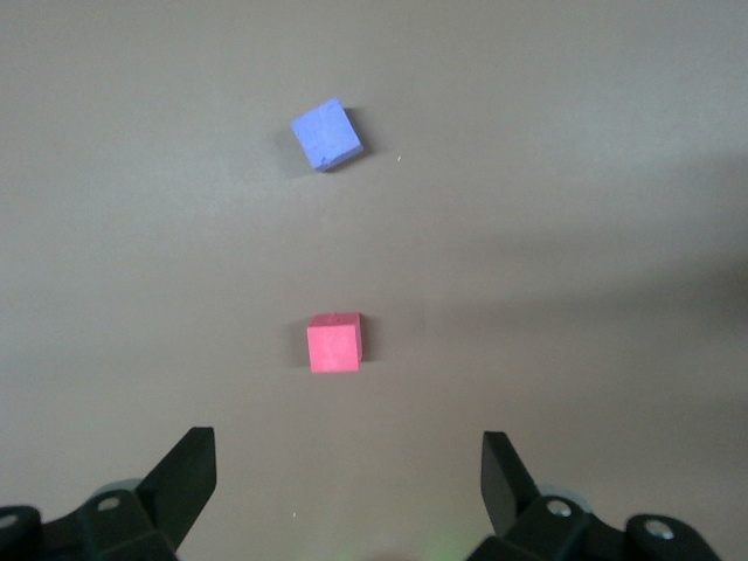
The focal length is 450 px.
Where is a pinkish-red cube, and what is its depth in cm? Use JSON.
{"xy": [333, 333], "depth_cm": 55.6}
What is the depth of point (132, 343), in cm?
63.0
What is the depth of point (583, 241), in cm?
58.4
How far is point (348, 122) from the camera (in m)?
0.510
